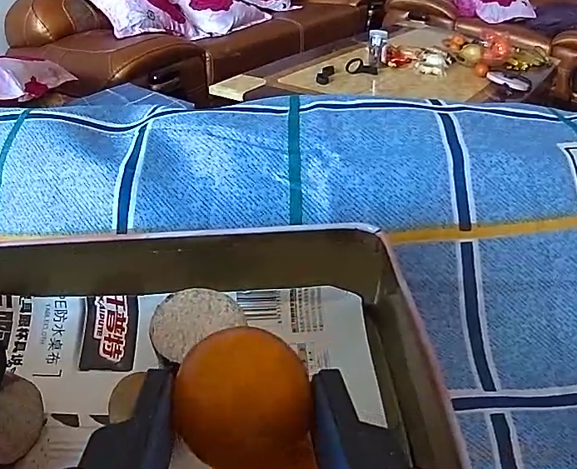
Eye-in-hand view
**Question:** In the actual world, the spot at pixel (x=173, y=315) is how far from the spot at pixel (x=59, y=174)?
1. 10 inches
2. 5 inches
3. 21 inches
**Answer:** 2

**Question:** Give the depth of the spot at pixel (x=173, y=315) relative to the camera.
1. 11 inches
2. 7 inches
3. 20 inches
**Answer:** 2

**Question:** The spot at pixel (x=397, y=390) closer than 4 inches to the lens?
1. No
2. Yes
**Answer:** 1

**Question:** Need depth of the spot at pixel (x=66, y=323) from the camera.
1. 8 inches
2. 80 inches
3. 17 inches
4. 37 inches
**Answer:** 1

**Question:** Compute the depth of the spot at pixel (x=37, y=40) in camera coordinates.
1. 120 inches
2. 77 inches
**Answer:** 2

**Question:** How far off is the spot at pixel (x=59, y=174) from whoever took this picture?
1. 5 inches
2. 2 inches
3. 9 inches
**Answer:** 3

